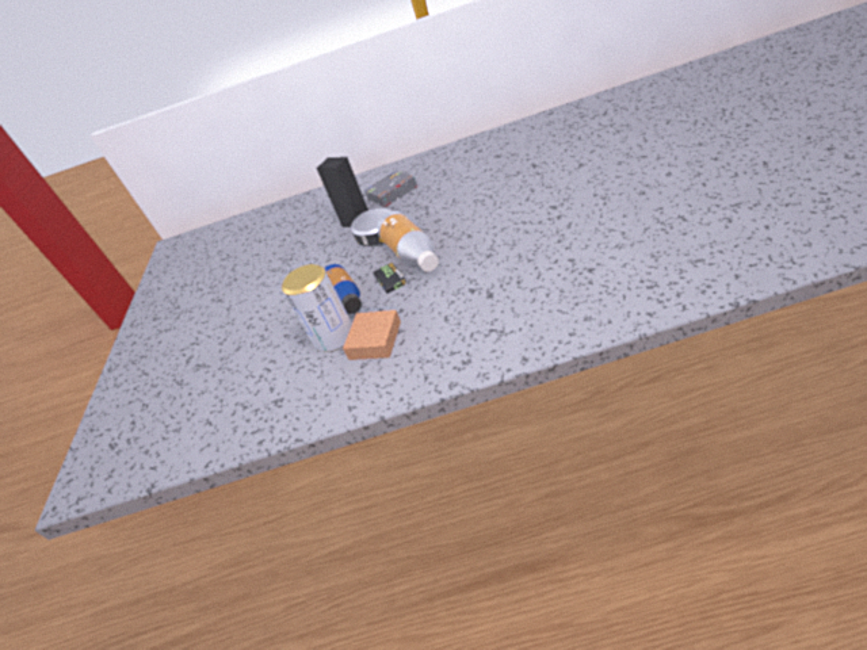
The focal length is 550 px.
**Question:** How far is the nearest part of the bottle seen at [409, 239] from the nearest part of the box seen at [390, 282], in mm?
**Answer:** 14

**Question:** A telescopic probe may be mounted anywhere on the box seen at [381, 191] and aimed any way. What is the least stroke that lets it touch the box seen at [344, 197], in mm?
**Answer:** 35

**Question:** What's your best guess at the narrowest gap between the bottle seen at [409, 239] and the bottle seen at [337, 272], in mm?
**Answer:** 86

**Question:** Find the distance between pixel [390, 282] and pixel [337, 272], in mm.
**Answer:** 88

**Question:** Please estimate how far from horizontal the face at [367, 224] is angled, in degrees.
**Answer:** 1

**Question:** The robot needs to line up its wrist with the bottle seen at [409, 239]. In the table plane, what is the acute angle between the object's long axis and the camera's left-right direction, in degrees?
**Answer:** 63

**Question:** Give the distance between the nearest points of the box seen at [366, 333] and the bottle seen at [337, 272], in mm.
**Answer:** 25

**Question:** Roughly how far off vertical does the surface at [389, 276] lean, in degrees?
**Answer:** 90

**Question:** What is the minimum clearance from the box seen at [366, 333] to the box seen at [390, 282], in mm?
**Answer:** 70

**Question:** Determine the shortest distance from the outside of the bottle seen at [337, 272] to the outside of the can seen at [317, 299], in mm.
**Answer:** 7

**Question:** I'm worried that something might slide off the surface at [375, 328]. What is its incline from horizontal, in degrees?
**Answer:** 0

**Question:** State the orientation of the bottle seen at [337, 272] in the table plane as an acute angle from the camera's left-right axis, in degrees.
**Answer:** 63

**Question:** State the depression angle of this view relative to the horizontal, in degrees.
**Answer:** 40

